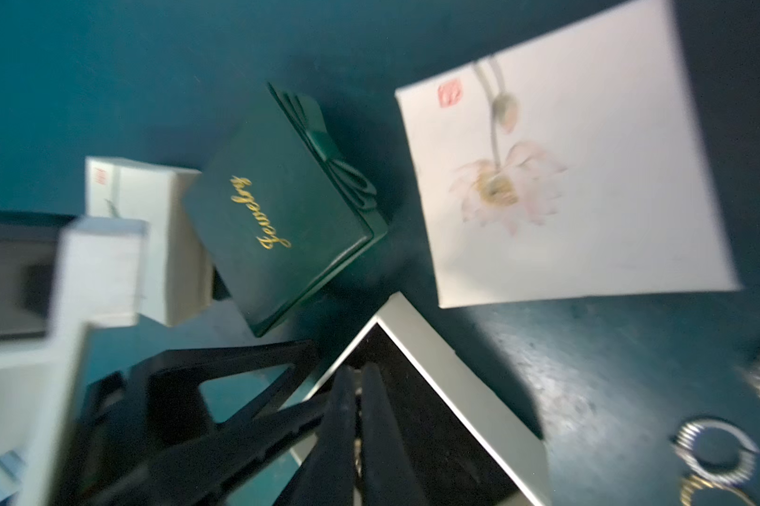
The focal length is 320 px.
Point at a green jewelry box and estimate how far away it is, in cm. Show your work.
Pixel: (280, 203)
Edges: (230, 137), (328, 280)
Apparent size = √((328 − 230)² + (280 − 137)²) = 173 px
Real size ≈ 8.2 cm
Distance from the camera = focal length × real size / apparent size = 320 × 8.2 / 173 = 15.2 cm
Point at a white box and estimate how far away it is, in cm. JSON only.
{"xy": [129, 190], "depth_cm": 19.1}
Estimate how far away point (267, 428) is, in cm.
11.4
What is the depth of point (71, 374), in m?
0.09
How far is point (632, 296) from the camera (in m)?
0.12
